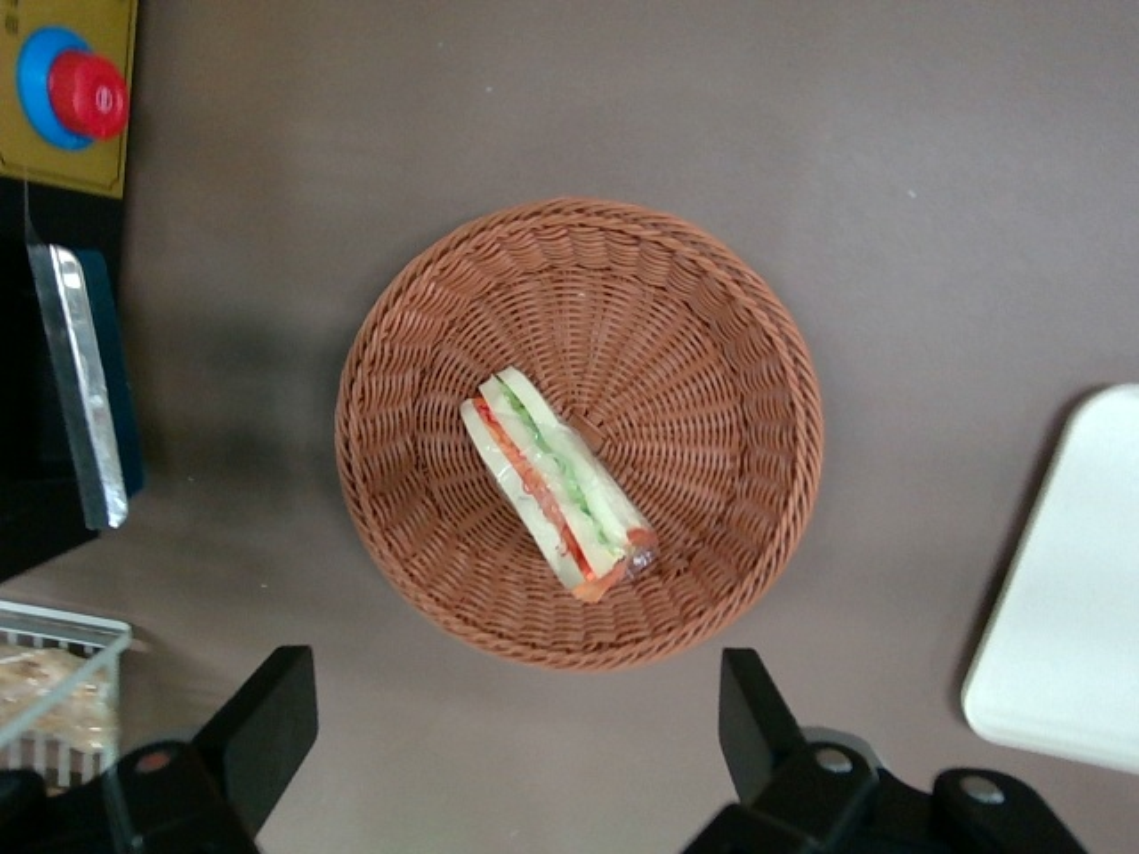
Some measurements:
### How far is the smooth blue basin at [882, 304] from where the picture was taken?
I can't spot any smooth blue basin.

### Locate any basket with one point.
[748, 321]

